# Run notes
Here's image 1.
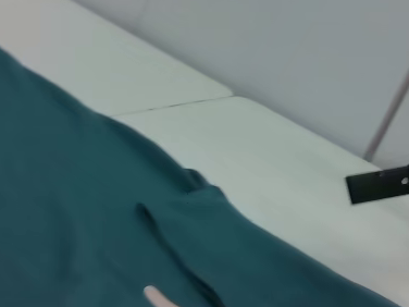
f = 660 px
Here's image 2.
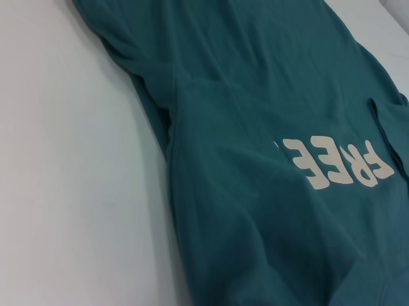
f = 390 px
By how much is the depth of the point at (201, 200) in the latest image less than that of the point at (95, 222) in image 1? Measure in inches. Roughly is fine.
8 inches
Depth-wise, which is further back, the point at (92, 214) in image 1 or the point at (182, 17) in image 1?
the point at (182, 17) in image 1
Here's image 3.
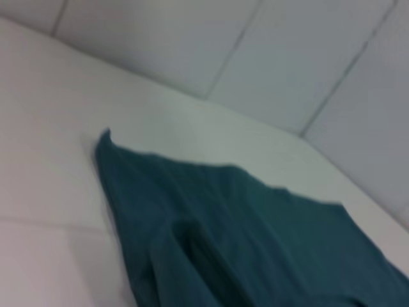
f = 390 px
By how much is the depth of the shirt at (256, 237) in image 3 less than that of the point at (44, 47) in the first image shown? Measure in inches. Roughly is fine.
10 inches
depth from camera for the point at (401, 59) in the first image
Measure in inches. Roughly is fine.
~32 inches
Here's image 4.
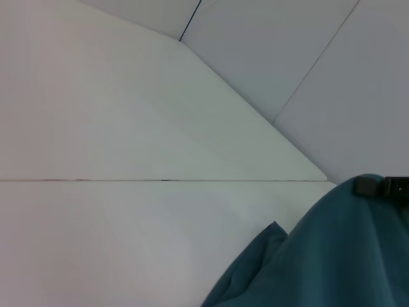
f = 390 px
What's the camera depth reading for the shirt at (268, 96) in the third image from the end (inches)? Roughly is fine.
~15 inches
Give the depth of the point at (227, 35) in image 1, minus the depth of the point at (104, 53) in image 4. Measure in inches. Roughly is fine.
9 inches
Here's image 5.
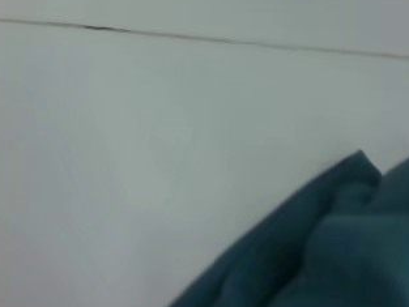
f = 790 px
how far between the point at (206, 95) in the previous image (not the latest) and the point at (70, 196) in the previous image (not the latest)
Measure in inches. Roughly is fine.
~20 inches
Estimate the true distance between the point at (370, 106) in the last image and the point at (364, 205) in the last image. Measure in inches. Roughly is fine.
~6 inches
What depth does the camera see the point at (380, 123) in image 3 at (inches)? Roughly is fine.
~40 inches
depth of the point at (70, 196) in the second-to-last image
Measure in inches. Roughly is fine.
~14 inches
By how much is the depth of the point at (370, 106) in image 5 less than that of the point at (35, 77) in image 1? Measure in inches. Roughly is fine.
6 inches
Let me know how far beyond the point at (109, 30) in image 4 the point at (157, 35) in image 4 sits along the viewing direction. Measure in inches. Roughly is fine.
~8 inches
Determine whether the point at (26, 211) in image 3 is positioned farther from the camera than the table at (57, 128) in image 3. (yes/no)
no
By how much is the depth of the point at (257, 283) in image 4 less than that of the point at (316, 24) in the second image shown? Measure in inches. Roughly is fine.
9 inches
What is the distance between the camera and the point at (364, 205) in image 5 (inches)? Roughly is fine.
~14 inches
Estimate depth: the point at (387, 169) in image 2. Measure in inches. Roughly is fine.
~17 inches
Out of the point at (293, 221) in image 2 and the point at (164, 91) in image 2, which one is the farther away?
the point at (164, 91) in image 2
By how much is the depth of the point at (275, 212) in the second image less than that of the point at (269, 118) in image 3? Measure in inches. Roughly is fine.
34 inches
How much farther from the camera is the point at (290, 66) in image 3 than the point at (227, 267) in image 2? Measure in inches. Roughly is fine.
33 inches
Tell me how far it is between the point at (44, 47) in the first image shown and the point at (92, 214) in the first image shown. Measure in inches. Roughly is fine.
~14 inches
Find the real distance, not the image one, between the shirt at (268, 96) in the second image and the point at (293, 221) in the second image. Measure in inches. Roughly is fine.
~7 inches
